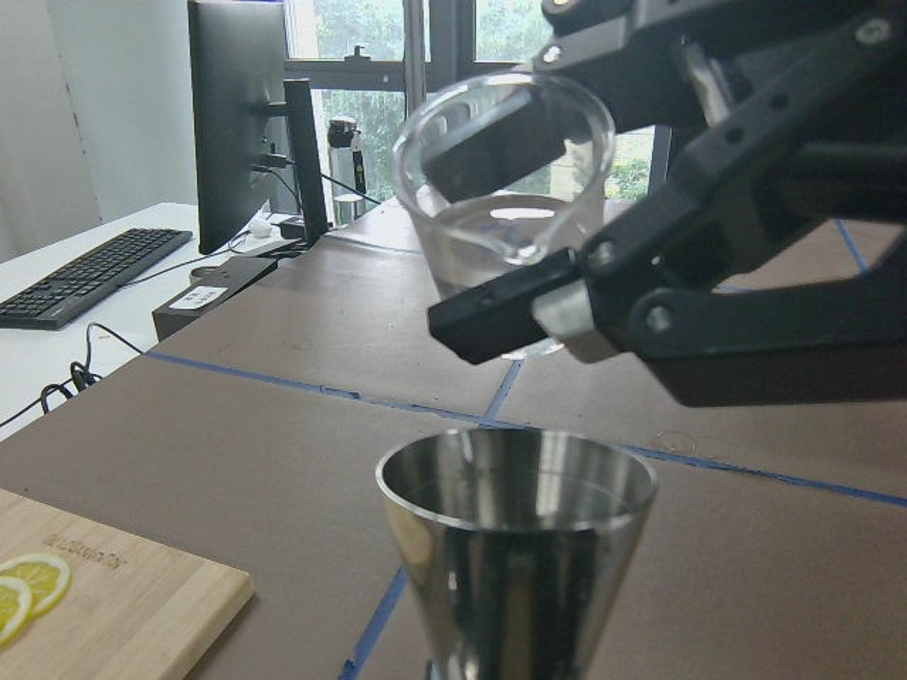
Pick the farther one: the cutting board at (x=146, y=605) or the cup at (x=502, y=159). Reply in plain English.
In terms of distance to the camera, between the cutting board at (x=146, y=605) and the cup at (x=502, y=159) the larger belongs to the cutting board.
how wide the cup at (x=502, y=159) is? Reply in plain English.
Measured across, the cup at (x=502, y=159) comes to 5.2 cm.
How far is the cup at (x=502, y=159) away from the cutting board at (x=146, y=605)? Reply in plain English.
From the cup at (x=502, y=159) to the cutting board at (x=146, y=605) it is 37.6 cm.
